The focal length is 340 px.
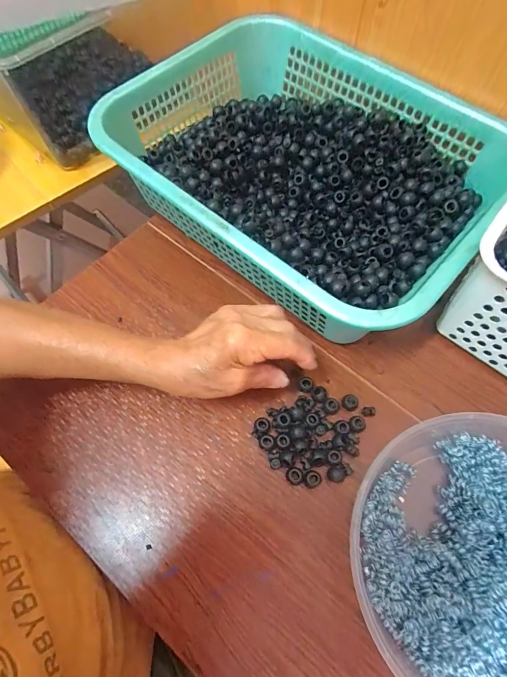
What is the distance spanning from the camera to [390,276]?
33.3cm

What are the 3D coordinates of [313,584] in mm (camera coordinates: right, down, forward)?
(49, 204, 257)

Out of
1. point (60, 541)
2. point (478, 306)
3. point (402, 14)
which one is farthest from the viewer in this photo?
point (402, 14)

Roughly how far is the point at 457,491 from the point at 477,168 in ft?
1.132

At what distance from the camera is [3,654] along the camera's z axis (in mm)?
184

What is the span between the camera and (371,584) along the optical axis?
25.2 cm

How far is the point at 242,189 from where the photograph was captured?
42.2 centimetres

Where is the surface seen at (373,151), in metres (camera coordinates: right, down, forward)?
(0.131, -0.199, 0.405)

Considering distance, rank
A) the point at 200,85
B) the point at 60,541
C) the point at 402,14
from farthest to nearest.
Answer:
the point at 200,85 > the point at 402,14 > the point at 60,541

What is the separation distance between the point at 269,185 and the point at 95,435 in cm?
34.4

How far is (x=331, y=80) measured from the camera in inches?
18.13

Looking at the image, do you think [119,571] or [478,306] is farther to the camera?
[478,306]

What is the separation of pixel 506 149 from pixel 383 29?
0.609ft

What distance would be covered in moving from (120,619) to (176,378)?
9.25 inches

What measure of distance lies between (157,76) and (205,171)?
0.129 meters

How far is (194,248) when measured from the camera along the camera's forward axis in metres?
0.424

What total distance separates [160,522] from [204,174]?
350mm

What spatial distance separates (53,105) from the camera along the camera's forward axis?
0.555m

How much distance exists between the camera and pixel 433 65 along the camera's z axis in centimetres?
40.3

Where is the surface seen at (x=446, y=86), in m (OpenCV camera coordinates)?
(0.207, -0.263, 0.407)

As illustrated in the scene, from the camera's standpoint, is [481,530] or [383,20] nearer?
[481,530]

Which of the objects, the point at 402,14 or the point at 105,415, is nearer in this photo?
the point at 105,415

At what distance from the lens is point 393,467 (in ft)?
0.979
